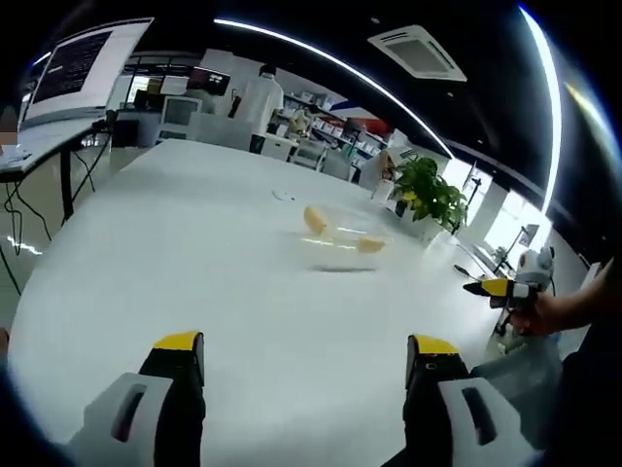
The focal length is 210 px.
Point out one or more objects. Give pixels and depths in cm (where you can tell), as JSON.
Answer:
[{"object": "white table", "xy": [194, 254], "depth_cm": 25.3}, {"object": "clear plastic food container", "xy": [342, 236]}, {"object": "potted green plant", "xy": [428, 190], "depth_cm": 73.4}]

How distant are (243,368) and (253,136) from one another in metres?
2.604

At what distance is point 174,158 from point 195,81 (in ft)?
9.405

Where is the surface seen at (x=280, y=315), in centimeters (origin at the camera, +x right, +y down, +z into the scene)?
(-3.3, 8.8, 22.9)

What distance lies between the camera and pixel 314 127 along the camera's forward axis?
16.568 feet

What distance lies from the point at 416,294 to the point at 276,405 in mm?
371

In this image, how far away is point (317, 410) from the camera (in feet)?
0.467

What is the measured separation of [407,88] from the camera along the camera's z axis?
126.38 inches

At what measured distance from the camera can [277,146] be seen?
113.93 inches

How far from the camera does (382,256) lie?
493mm

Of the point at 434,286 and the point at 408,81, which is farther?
the point at 408,81

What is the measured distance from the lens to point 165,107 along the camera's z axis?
152.6cm

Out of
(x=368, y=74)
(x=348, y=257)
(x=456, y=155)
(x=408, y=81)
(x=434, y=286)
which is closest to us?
(x=348, y=257)

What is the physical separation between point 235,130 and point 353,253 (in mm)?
1226

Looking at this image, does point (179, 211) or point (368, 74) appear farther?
point (368, 74)

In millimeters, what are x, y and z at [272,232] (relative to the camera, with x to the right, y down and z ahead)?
(-68, -17, 387)

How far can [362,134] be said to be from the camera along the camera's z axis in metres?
4.327

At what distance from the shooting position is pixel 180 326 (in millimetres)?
161
